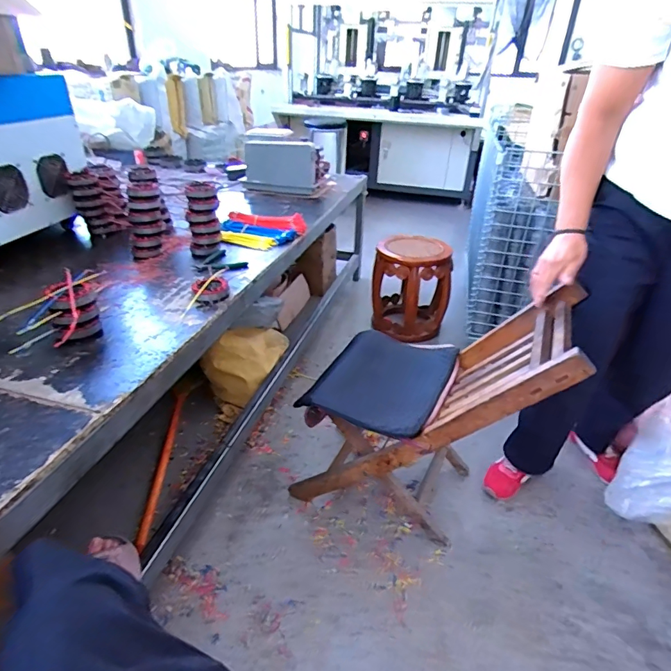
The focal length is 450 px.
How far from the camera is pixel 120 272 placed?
116.5 cm

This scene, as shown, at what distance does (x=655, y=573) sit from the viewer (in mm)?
1061

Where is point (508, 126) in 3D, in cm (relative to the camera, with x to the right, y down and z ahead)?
(89.1, -107.6, 229.4)

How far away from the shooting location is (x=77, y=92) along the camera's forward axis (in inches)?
85.40

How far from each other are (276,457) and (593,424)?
97.1cm

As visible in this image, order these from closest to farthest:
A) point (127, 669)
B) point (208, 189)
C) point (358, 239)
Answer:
point (127, 669) < point (208, 189) < point (358, 239)

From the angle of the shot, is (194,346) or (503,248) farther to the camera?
(503,248)

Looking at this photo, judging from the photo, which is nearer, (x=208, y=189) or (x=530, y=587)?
(x=530, y=587)

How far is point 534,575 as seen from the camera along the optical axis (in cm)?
103.8

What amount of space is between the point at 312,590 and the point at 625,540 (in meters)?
0.80

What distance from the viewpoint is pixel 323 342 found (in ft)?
6.12

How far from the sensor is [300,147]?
5.511 feet

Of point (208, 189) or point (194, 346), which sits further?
point (208, 189)

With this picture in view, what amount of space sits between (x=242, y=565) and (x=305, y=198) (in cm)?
129.4

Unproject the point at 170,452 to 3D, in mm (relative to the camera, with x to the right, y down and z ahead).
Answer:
(-494, 350, 1332)

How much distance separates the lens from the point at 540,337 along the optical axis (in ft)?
2.94

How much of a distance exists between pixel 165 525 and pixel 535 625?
0.83 metres

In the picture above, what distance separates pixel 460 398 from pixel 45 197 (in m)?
1.23

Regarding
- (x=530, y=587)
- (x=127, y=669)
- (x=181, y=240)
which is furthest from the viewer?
(x=181, y=240)

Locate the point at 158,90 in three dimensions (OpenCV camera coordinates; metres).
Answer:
(-0.968, -1.339, 2.429)

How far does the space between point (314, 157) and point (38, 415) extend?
53.98 inches

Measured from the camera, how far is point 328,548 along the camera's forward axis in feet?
3.61

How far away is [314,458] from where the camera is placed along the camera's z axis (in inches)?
51.69
